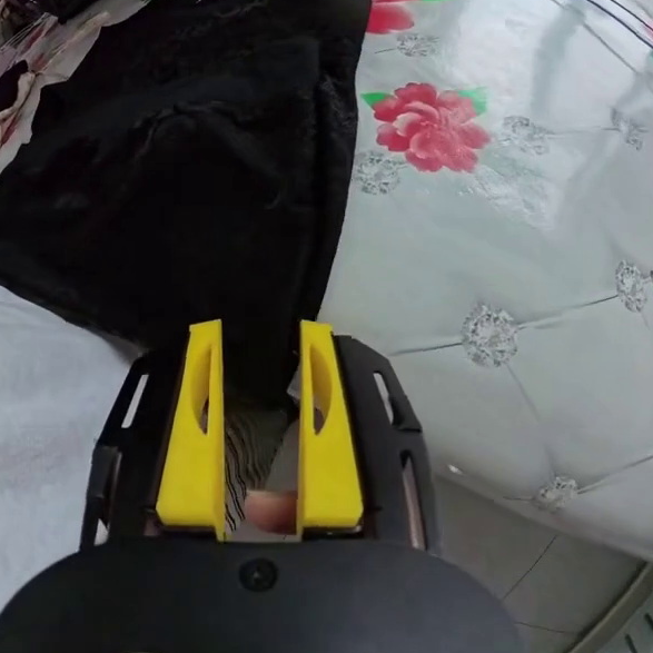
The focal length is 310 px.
What's the distance from my viewpoint to the spot at (494, 227) in millimeters? 179 mm
What's the distance from my viewpoint to the spot at (180, 476) in millimeters? 60 mm
What's the distance from my viewpoint to the spot at (339, 303) in millimeters? 190 mm
